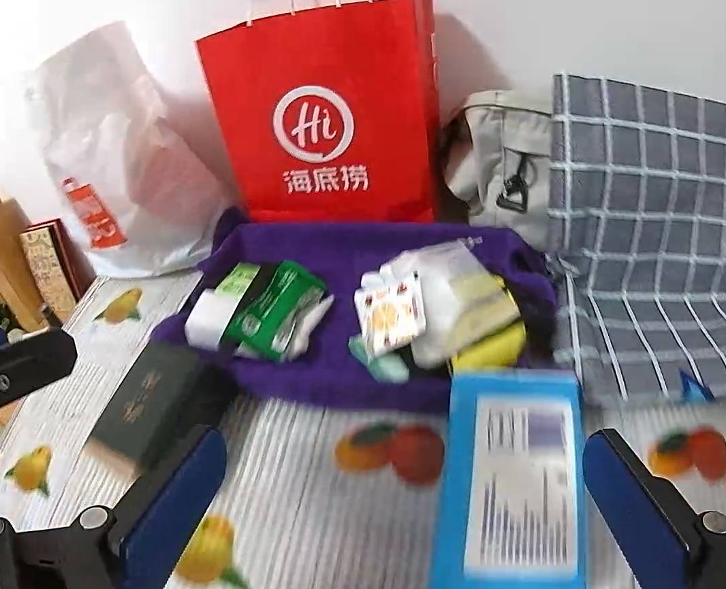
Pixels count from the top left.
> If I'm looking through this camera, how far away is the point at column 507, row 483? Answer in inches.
8.5 inches.
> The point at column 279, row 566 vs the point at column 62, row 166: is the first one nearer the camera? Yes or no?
Yes.
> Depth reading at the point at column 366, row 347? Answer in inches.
14.3 inches.
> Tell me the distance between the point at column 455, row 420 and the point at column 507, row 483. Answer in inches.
2.1 inches.
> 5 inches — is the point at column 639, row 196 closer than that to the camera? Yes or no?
No.
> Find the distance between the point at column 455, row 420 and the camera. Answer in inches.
10.0 inches.
